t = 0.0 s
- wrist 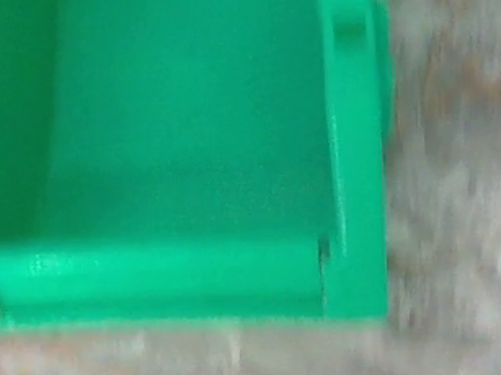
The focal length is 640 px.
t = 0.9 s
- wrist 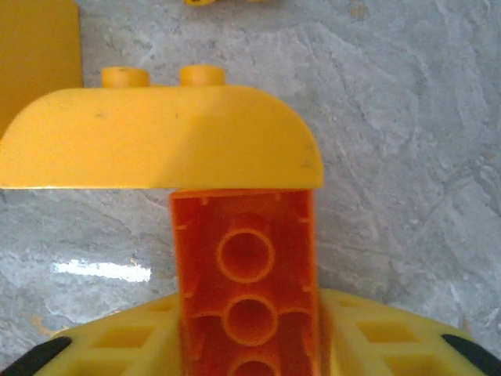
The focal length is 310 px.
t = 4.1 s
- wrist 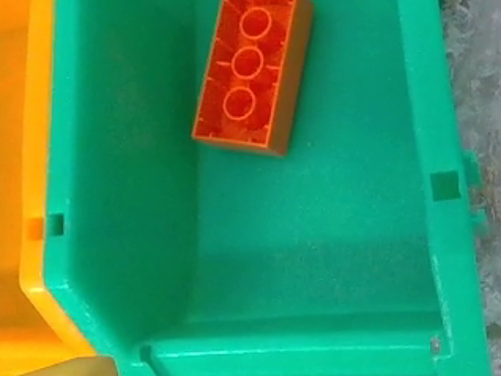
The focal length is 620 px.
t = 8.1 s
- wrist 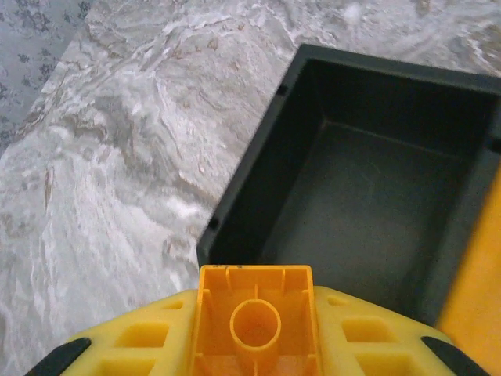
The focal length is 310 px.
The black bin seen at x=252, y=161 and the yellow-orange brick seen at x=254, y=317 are 111 mm apart.
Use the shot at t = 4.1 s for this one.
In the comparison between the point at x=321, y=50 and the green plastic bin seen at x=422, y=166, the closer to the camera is the green plastic bin seen at x=422, y=166.
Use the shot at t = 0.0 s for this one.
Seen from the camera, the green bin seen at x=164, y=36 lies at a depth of 217 mm.
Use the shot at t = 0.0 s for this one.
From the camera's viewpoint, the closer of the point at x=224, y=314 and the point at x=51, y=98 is the point at x=224, y=314.
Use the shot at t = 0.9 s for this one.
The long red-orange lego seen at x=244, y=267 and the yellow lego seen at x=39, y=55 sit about 68 mm from each other.
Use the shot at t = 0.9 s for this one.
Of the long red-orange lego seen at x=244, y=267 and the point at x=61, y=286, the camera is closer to the long red-orange lego seen at x=244, y=267.
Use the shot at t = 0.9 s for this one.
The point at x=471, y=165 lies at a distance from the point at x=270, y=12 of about 71 mm.
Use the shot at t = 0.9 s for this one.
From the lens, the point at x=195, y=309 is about 73 mm away.
